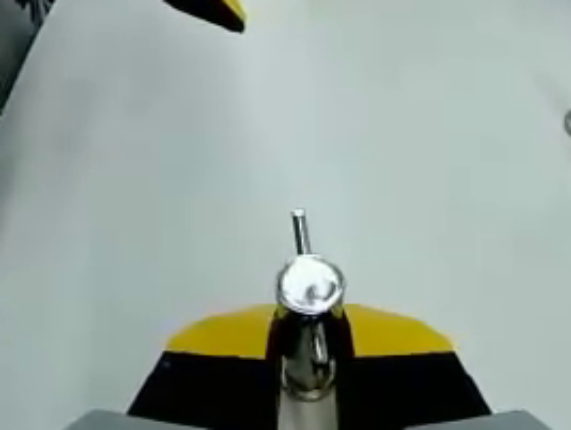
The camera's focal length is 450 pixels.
1. Which has the lower depth value, the white table at pixel (x=428, y=58) or point (x=356, y=351)?
(A) the white table at pixel (x=428, y=58)
(B) point (x=356, y=351)
(B)
2. camera to point (x=217, y=187) distance pls
(A) 2.7 in
(B) 4.5 in
(C) 1.6 in
(D) 7.4 in
(D)
3. Find the depth of point (x=439, y=22).
(A) 10.3 in
(B) 5.4 in
(C) 19.7 in
(A)
4. Point (x=195, y=206) or point (x=477, y=108): which one is nearer the camera?
(A) point (x=477, y=108)
(B) point (x=195, y=206)
(B)
5. Please tell me the depth of point (x=390, y=146) as seen from the camera.
(A) 16.5 in
(B) 35.2 in
(C) 7.7 in
(D) 75.1 in
(C)
6. For this image, determine the depth of point (x=336, y=317).
(A) 2.4 in
(B) 4.2 in
(C) 1.4 in
(B)
